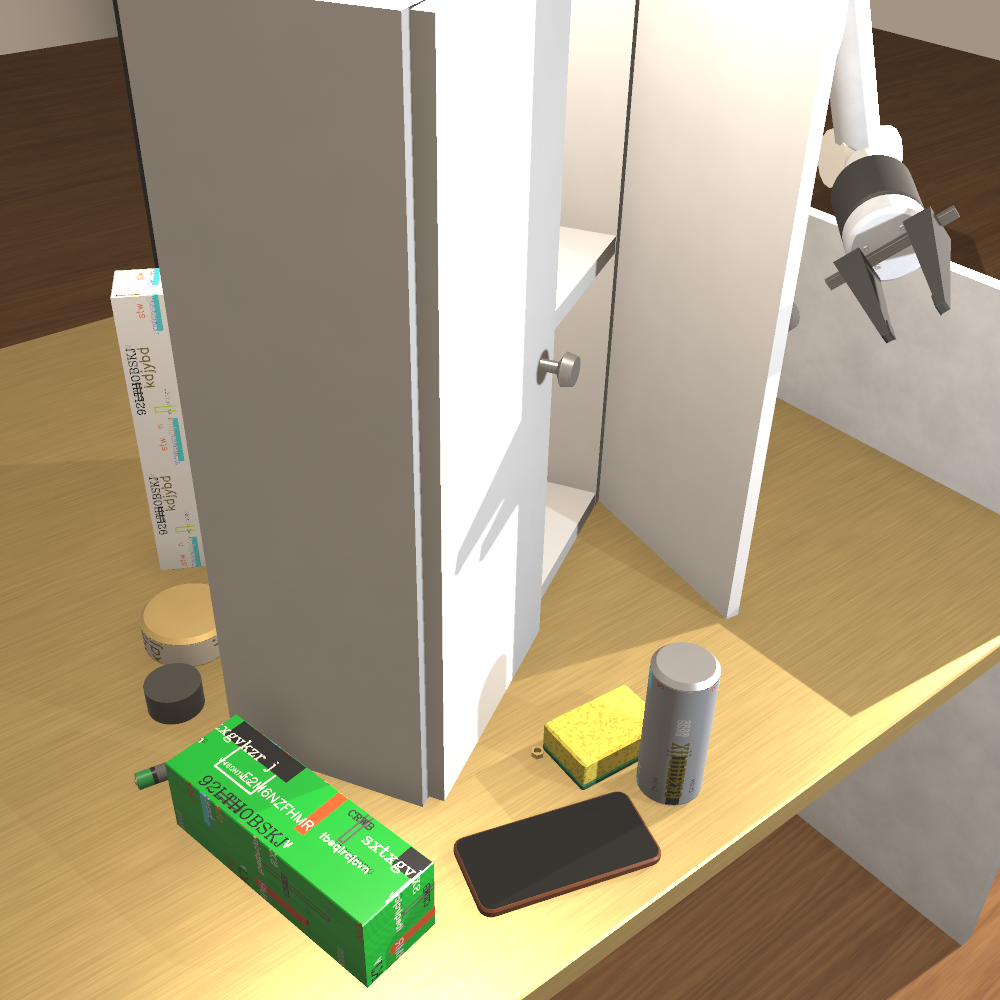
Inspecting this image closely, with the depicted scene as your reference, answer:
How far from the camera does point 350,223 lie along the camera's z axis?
26.85 inches

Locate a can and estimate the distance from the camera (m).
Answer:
(677, 722), 0.899 m

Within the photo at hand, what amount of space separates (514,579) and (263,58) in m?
0.49

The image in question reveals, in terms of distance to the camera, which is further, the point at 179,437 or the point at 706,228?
the point at 179,437

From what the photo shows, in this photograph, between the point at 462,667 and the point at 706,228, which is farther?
the point at 706,228

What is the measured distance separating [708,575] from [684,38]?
48.3cm

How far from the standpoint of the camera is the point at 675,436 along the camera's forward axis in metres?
1.13

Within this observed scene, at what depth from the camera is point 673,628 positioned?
1132 millimetres

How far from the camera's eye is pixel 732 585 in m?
1.12

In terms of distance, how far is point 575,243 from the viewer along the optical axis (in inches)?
43.14

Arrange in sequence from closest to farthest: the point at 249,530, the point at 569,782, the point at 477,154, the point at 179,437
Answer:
1. the point at 477,154
2. the point at 249,530
3. the point at 569,782
4. the point at 179,437

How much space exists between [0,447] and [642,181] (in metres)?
0.79

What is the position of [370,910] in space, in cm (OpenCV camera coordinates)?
(-8.6, 27.1, 79.1)

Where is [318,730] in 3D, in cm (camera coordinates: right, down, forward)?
(-14.4, 18.3, 94.8)

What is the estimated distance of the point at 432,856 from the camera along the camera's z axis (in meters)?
0.91

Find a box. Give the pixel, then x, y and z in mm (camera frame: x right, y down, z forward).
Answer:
(304,847), at (-136, 241, 831)

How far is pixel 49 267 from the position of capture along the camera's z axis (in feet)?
10.58

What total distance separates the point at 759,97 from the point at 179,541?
2.200 ft

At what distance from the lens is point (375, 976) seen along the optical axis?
0.82 metres
